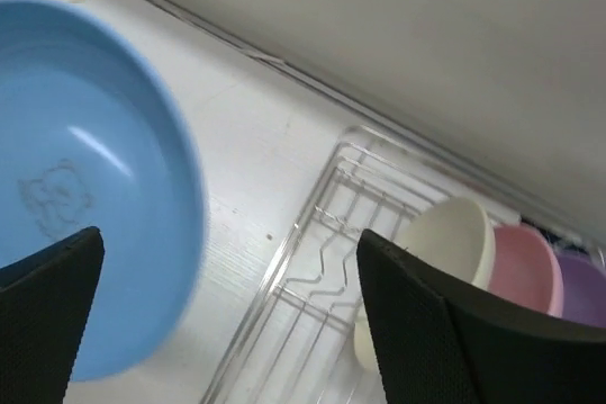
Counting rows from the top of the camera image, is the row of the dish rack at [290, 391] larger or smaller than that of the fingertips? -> The row number is larger for the dish rack at [290, 391].
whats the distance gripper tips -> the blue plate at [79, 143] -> 12.9 cm from the fingertips.
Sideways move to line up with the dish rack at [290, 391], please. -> From here, 5.5 cm right.
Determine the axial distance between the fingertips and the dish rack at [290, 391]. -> Close to 5.7 cm.
